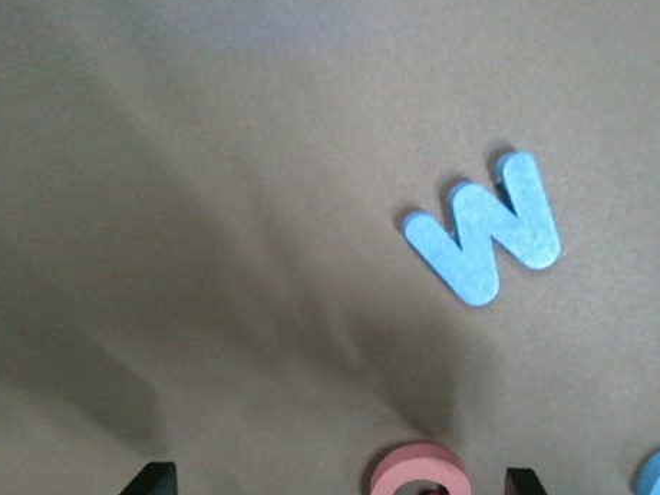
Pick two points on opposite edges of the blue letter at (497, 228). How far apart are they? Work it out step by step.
Real span ≈ 3.5 cm
Edge pixels: (432, 269), (545, 199)
Apparent span = √((545 - 432)² + (269 - 199)²) = 133 px
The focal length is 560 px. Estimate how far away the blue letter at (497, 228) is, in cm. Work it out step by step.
Depth = focal length × real span / apparent span = 560 × 3.5 / 133 = 14.7 cm
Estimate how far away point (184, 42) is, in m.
0.138
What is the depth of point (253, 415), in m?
0.169
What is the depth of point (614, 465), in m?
0.181
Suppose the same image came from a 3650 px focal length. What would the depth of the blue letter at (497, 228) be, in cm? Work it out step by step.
Depth = focal length × real span / apparent span = 3650 × 3.5 / 133 = 96.1 cm
